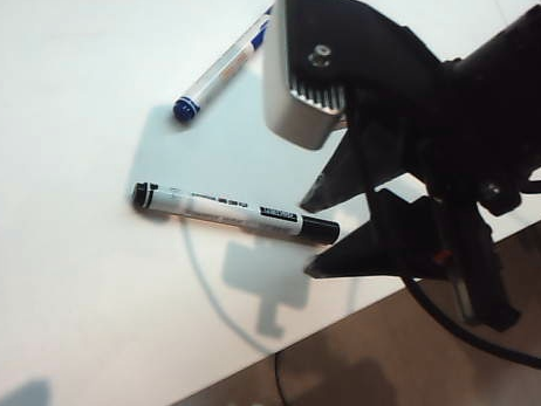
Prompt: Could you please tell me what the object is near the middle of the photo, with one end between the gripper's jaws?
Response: It is a white marker with a black cap.

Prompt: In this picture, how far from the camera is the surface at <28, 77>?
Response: Roughly 33 cm

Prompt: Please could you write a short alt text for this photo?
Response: A black robotic gripper reaches towards a black-capped marker on a white surface, with a blue-ended marker nearby.

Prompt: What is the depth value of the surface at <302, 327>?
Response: Roughly 36 cm

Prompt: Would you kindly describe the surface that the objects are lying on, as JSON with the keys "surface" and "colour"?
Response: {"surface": "flat tabletop", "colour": "white"}

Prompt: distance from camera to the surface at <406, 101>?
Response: Roughly 20 cm

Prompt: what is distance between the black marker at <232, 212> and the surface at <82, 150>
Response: Roughly 10 cm

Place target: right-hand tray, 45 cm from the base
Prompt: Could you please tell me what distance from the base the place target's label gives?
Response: 45 cm

